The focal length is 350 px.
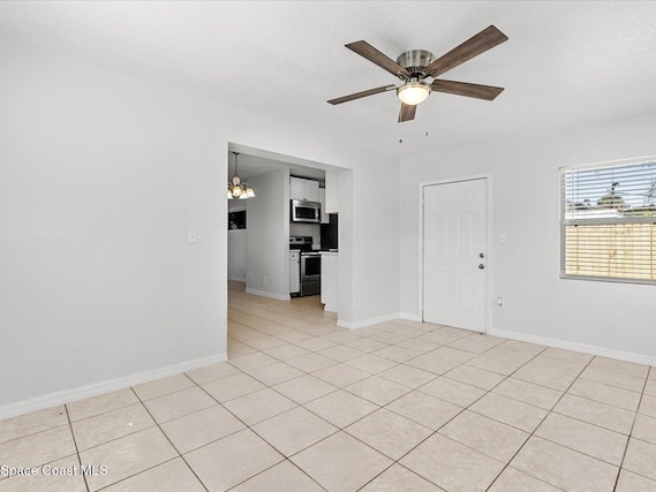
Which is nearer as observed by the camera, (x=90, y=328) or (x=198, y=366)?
(x=90, y=328)

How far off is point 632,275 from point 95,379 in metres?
4.82

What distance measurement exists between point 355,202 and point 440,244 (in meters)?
1.32

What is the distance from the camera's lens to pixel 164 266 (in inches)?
113

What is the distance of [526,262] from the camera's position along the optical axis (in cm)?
405

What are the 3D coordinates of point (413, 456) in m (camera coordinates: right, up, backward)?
(0.45, -1.12, -1.86)

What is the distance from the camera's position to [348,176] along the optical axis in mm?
4540

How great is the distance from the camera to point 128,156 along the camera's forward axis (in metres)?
2.68

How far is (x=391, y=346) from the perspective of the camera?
3.80 m

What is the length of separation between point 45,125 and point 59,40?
54 cm

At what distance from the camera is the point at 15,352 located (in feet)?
7.30

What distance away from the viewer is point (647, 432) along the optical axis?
2.13m

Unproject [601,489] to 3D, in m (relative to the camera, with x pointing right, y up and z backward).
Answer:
(1.27, -1.13, -1.64)

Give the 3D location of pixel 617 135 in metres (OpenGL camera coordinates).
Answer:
(2.86, 1.09, -3.49)

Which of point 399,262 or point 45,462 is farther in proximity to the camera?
point 399,262

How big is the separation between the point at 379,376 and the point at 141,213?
2.36 metres

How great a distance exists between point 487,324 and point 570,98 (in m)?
2.61

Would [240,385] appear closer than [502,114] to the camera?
Yes

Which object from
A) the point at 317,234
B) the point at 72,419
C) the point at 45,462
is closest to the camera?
the point at 45,462

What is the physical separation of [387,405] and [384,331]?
201 centimetres

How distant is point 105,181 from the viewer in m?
2.56

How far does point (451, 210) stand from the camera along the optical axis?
15.3 feet

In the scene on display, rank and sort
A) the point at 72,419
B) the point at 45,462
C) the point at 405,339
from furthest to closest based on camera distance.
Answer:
1. the point at 405,339
2. the point at 72,419
3. the point at 45,462
